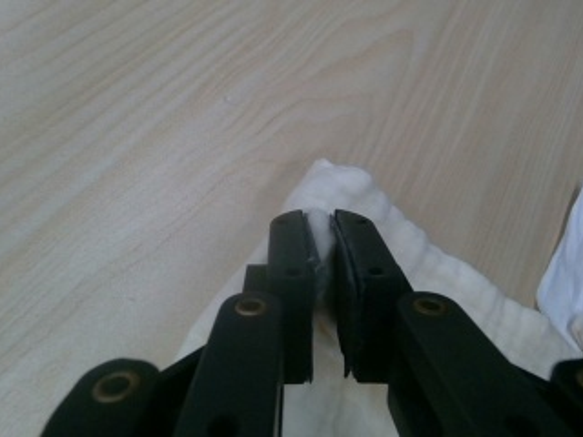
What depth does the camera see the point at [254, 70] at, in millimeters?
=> The depth is 166 millimeters.
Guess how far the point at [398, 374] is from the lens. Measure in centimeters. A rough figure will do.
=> Estimated at 7 centimeters.
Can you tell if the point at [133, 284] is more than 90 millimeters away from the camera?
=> yes
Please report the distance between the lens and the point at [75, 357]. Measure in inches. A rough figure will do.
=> The point at [75, 357] sits about 4 inches away.
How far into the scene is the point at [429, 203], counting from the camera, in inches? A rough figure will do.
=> Looks like 7 inches.
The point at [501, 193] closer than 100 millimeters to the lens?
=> no
